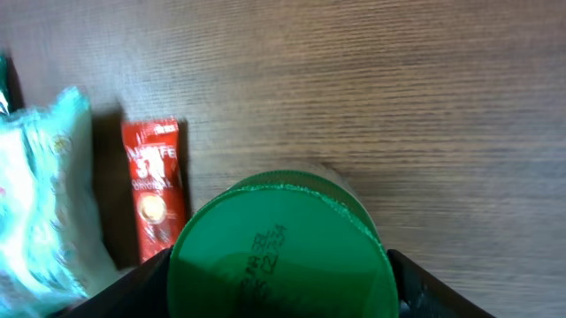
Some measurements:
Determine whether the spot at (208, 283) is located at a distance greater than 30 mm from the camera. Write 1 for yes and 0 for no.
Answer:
1
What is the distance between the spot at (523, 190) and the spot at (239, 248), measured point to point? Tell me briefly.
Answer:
About 153 mm, straight-line.
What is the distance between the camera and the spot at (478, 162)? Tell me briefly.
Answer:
147 mm from the camera.
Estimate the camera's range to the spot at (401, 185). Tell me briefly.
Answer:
153 mm.
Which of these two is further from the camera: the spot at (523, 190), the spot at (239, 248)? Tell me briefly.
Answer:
Farther: the spot at (523, 190)
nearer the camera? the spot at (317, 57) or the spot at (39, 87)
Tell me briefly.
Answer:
The spot at (317, 57) is closest.
